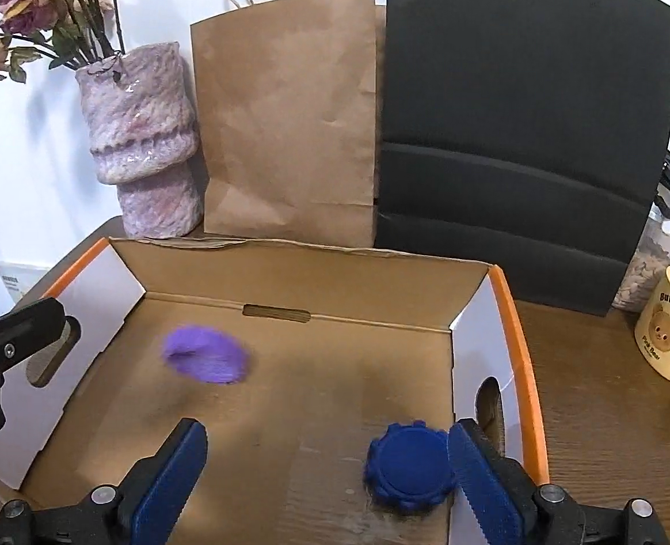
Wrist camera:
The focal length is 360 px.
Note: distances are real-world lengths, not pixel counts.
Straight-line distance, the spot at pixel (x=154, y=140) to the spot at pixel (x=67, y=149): 12.6 inches.
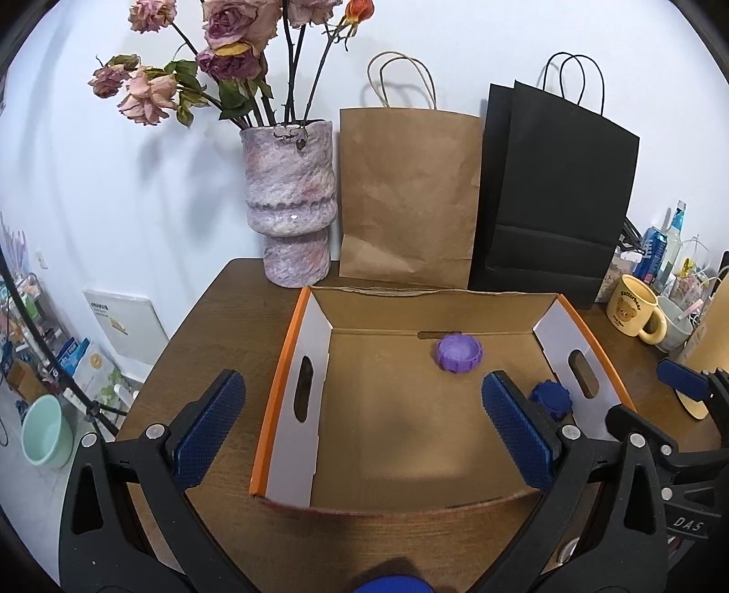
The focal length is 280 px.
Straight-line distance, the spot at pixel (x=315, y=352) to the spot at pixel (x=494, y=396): 8.2 inches.
